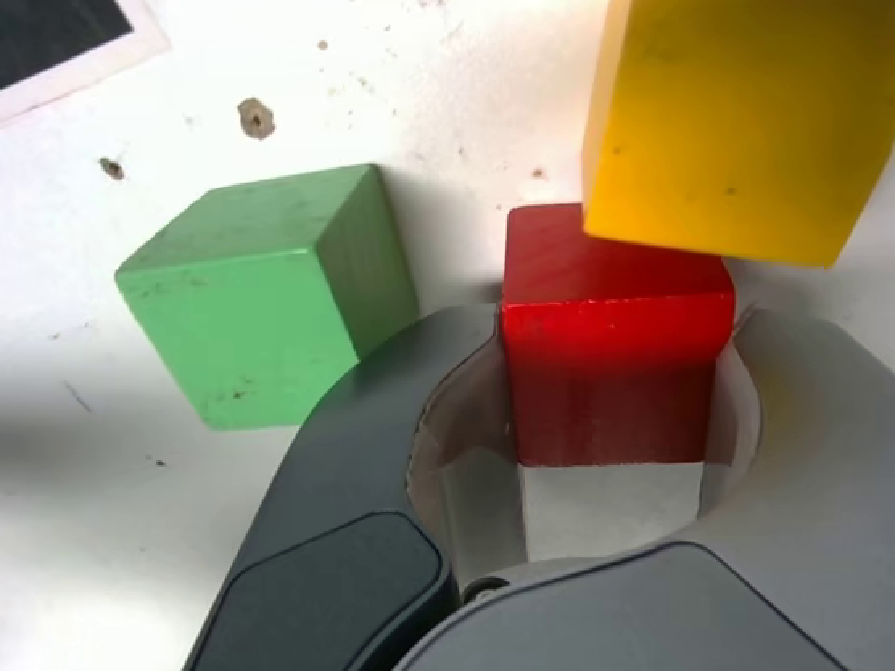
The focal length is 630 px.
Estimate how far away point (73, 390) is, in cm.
18.7
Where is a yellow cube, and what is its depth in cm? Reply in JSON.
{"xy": [770, 115], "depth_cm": 8.5}
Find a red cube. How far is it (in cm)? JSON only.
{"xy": [617, 343], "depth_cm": 11.0}
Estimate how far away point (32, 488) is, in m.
0.22
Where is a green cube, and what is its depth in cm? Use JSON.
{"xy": [266, 292], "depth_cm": 11.0}
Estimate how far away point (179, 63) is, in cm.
12.6
